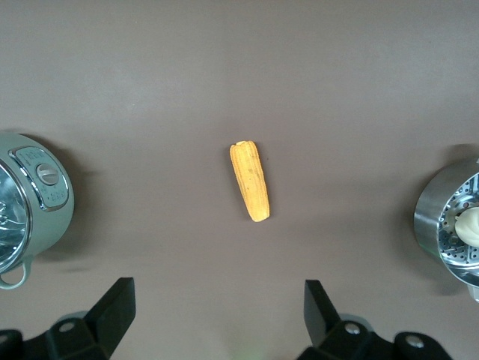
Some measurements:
The z-distance from the camera to the corn at <243, 153> is 20.6 inches.
Tip to tip, the corn at <243, 153> measures about 6.1 inches.
The width across the corn at <243, 153> works out to 1.9 inches.
